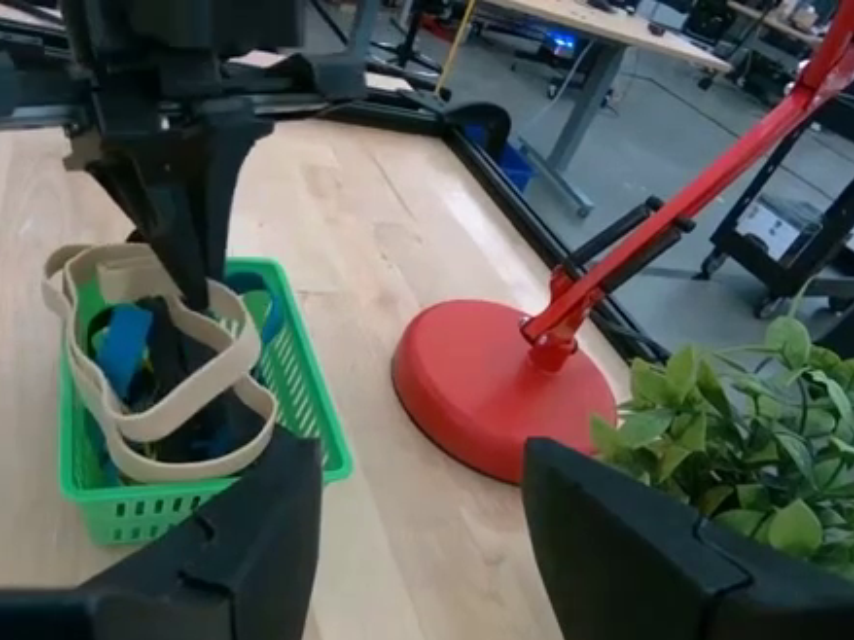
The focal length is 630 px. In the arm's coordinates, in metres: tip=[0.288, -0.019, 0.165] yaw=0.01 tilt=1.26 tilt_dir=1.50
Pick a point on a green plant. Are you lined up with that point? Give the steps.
Green plant: at (742, 438)
Going straight down, the gripper lands: below the picture
Gap right in the picture ≈ 0.156 m
Gap up in the picture ≈ 0.093 m
Picture right, in the arm's axes = (cos(yaw), sin(yaw)) = (cos(0.01), sin(0.01)) = (1.000, 0.010)
Picture up, in the arm's axes = (-sin(yaw), cos(yaw)) = (-0.010, 1.000)
Move = gap right × picture right + gap up × picture up = 0.156 × (1.000, 0.010) + 0.093 × (-0.010, 1.000) = (0.155, 0.095) m
Goal = tip + move = (0.288, -0.019) + (0.155, 0.095) = (0.443, 0.076) m
Length of the move = √(0.155² + 0.095²) = 0.182 m
Lined up (within 0.02 m)? 0.182 ≥ 0.02, so no
